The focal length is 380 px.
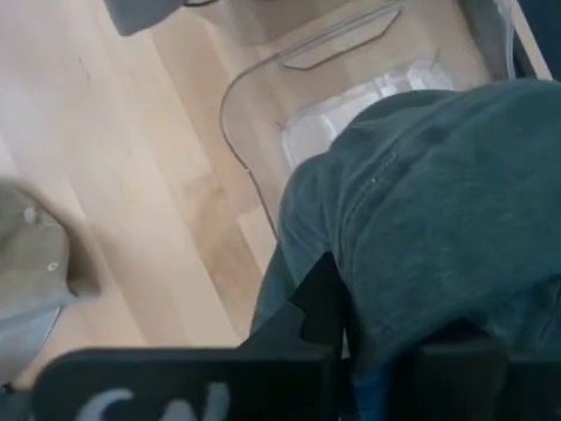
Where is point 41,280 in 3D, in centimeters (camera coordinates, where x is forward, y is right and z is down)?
(35.0, -21.3, 6.2)

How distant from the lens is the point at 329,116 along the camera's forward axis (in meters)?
0.318

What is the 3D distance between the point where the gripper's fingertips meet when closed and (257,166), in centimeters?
23.7

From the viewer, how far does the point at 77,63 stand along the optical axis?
367 mm

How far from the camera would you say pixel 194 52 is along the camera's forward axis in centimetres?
34.0

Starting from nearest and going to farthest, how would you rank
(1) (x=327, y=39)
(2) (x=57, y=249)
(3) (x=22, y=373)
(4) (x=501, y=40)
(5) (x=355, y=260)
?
(5) (x=355, y=260) → (4) (x=501, y=40) → (1) (x=327, y=39) → (2) (x=57, y=249) → (3) (x=22, y=373)

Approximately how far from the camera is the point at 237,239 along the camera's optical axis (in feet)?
1.133

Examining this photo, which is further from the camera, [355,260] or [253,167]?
[253,167]

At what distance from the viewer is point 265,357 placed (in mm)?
35

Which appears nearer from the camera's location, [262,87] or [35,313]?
[262,87]

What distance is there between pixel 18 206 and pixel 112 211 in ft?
0.295

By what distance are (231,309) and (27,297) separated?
0.185m

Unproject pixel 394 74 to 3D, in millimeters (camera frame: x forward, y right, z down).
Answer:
(303, 93, -111)

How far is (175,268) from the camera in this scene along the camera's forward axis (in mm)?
362

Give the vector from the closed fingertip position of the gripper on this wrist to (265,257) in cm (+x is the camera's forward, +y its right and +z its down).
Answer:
(23.3, -3.0, 2.4)

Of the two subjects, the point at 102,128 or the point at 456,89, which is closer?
the point at 456,89

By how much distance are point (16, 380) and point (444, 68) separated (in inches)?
20.35

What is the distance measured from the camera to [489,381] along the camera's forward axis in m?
0.037

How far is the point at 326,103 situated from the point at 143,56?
0.572 feet

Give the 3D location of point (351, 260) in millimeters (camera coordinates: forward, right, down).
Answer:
(82, 16, 11)

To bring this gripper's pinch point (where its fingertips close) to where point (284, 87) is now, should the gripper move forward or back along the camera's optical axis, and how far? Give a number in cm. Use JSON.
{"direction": "forward", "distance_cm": 21.6}

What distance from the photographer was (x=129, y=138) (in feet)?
1.188

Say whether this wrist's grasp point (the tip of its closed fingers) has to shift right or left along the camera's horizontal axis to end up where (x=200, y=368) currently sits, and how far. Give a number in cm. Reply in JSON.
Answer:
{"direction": "left", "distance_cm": 2.5}

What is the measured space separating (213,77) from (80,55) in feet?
0.443

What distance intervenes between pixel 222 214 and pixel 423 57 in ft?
0.707

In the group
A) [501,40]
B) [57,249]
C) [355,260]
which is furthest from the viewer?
[57,249]

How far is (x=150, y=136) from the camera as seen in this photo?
14.05 inches
